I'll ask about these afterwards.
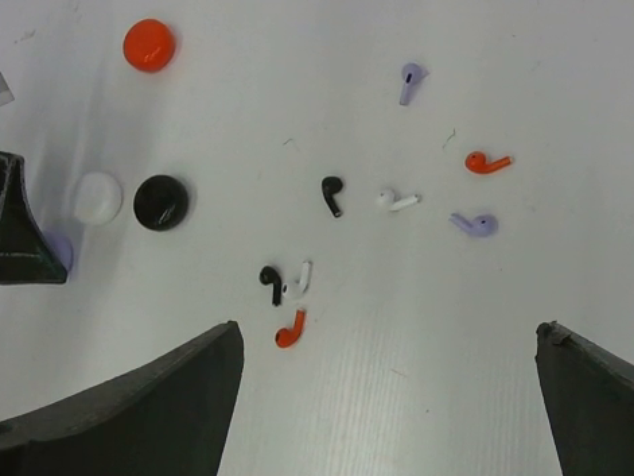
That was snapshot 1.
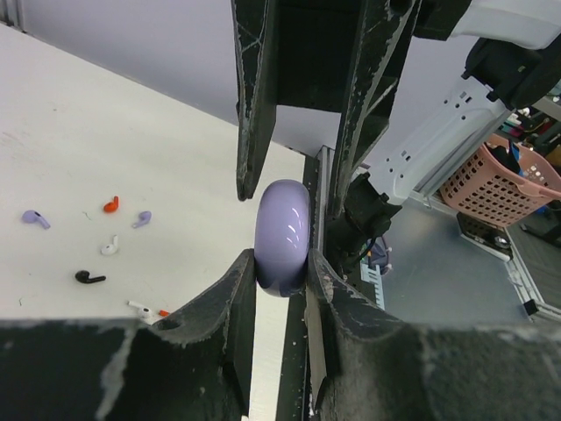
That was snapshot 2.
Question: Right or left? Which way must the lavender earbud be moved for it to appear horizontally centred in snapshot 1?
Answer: Left

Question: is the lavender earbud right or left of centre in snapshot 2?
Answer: Left

